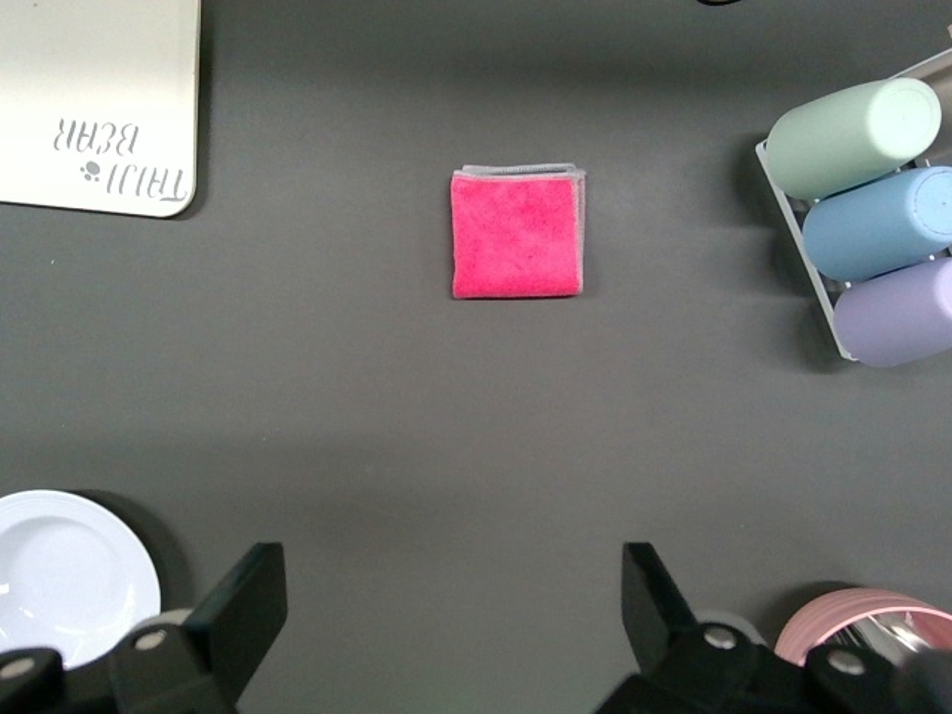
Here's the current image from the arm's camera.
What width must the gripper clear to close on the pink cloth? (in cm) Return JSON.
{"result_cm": 11.8}

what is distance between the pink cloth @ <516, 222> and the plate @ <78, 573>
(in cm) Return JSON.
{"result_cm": 58.9}

